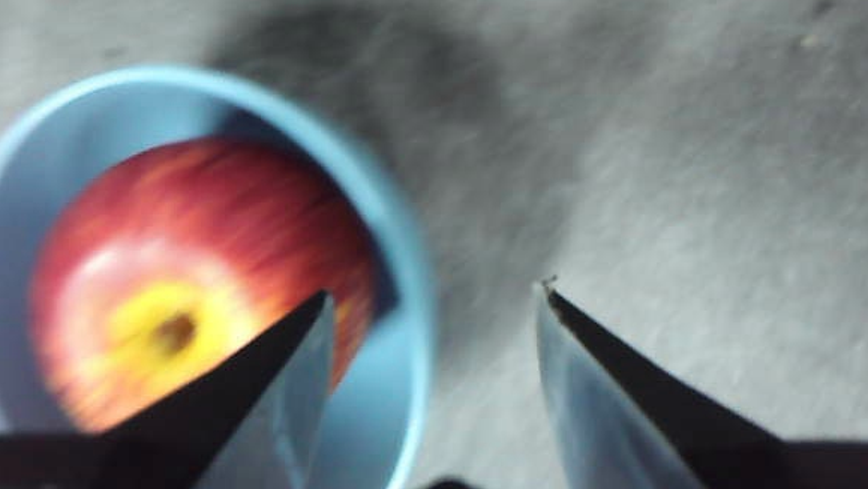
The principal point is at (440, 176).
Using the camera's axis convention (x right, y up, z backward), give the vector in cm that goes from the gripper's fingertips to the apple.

-4.8, 1.3, -0.3

